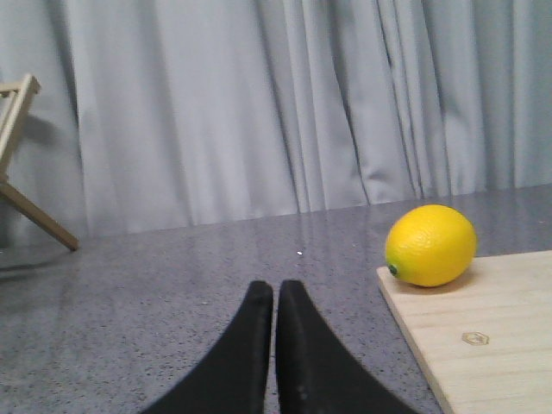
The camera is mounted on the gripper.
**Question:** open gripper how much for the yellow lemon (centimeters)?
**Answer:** 7.6 cm, roughly.

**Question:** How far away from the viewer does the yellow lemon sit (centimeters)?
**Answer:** The camera is 35.3 cm from the yellow lemon.

